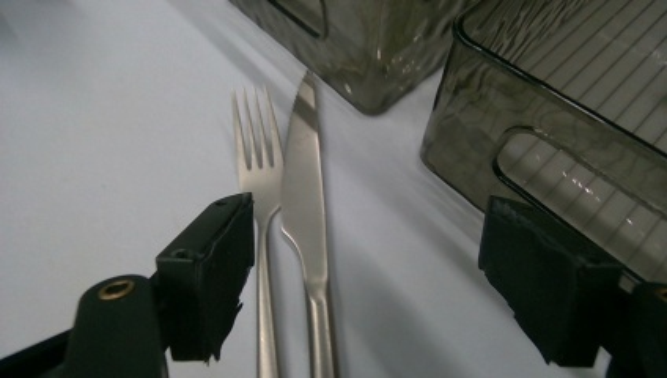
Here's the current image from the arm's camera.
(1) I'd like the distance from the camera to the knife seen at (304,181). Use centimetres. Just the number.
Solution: 17.0
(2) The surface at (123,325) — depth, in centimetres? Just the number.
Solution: 5.3
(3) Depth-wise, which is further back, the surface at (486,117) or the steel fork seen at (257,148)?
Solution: steel fork seen at (257,148)
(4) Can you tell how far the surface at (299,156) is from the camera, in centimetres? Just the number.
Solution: 17.6
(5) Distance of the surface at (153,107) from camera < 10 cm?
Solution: no
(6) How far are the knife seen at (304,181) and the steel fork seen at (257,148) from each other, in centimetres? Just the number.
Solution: 3.4
